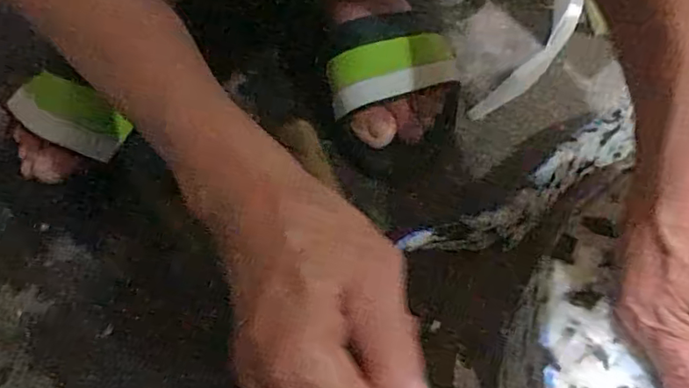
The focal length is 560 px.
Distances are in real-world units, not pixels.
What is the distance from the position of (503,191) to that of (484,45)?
0.169 m

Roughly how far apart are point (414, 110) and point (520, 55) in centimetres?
15.0

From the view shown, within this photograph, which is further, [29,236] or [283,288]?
[29,236]

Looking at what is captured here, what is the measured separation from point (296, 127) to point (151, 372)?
0.180 meters

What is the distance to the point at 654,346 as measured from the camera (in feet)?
0.831

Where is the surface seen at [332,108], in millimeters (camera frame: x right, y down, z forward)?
(-11, -71, 460)

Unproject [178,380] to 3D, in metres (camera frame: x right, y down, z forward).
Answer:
(-0.101, 0.113, 0.333)

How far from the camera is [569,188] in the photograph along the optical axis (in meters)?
0.432

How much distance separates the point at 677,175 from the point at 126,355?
1.054ft

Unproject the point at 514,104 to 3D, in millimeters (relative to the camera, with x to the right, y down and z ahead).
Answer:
(145, -78, 490)

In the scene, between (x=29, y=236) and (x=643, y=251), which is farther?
(x=29, y=236)

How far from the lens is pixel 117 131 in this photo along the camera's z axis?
0.431 meters

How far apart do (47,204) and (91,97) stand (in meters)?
0.090

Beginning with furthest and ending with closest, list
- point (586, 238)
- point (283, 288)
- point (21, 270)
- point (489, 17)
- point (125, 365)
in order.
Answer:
point (489, 17) > point (21, 270) > point (125, 365) > point (586, 238) > point (283, 288)

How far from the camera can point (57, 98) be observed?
42.4cm

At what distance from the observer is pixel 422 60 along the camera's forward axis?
44.9cm

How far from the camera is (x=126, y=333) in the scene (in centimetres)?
36.2

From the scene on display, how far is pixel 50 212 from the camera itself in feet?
1.349

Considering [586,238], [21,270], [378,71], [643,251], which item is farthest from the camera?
[378,71]

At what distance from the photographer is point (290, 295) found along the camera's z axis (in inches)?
8.00

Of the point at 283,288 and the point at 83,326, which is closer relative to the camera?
the point at 283,288

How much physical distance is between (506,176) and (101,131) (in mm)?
319

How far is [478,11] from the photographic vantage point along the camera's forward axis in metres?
0.569
